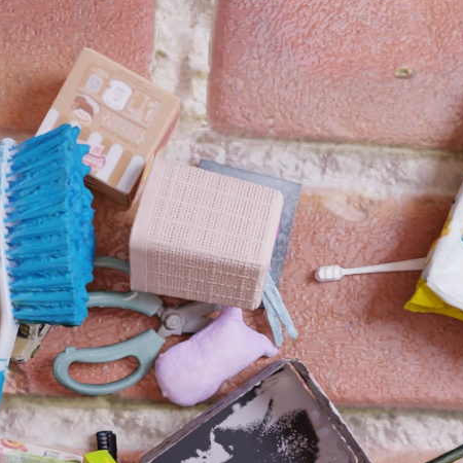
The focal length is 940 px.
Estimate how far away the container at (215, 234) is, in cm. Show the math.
Edges: (133, 221), (272, 254)
Actual size across the view ≈ 11.9 cm
Size in the image = sqrt((272 - 133)^2 + (254 - 221)^2) = 143 px
Depth = focal length * actual size / size in the image = 940 * 11.9 / 143 = 78.2 cm
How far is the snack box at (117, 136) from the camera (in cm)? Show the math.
Edges: (146, 79), (87, 185)
Actual size across the view ≈ 10.5 cm
Size in the image = sqrt((146 - 87)^2 + (185 - 79)^2) = 121 px
Depth = focal length * actual size / size in the image = 940 * 10.5 / 121 = 81.6 cm
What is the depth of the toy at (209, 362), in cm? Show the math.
Edges: (164, 396), (262, 333)
Actual size across the view ≈ 10.4 cm
Size in the image = sqrt((262 - 164)^2 + (396 - 333)^2) = 117 px
Depth = focal length * actual size / size in the image = 940 * 10.4 / 117 = 83.6 cm
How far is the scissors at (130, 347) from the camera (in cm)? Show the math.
Edges: (126, 261), (73, 391)
Actual size across the view ≈ 12.6 cm
Size in the image = sqrt((126 - 73)^2 + (391 - 261)^2) = 140 px
Depth = focal length * actual size / size in the image = 940 * 12.6 / 140 = 84.6 cm
